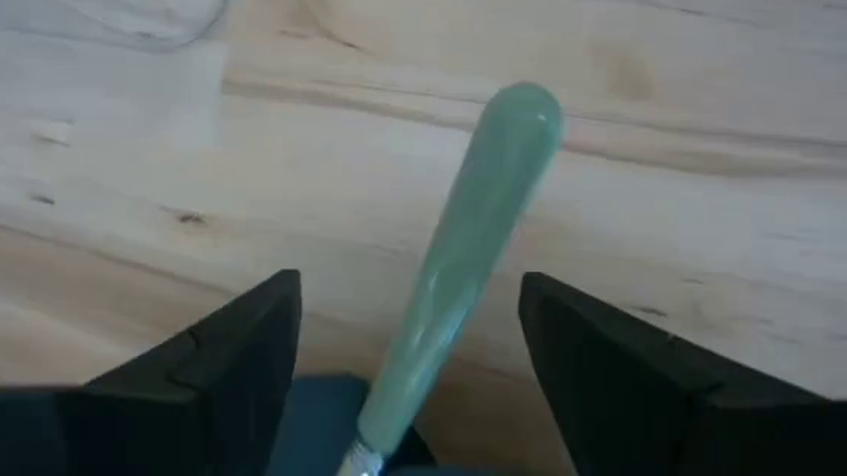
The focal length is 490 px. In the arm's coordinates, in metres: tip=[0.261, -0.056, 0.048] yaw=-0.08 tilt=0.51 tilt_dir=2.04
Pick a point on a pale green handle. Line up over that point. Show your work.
Pale green handle: pixel (475, 250)
Where the gripper would land: (422, 286)
Offset right in the image ≈ 0.012 m
Offset up in the image ≈ 0.009 m
Image right, in the arm's axes = (cos(yaw), sin(yaw)) = (cos(-0.08), sin(-0.08)) = (0.997, -0.080)
Image up, in the arm's axes = (-sin(yaw), cos(yaw)) = (0.080, 0.997)
Move = offset right × image right + offset up × image up = 0.012 × (0.997, -0.080) + 0.009 × (0.080, 0.997) = (0.013, 0.008) m
Goal = tip + move = (0.261, -0.056) + (0.013, 0.008) = (0.274, -0.048) m
Distance to move = √(0.013² + 0.008²) = 0.015 m
Lined up already (within 0.02 m)? 0.015 < 0.02, so yes
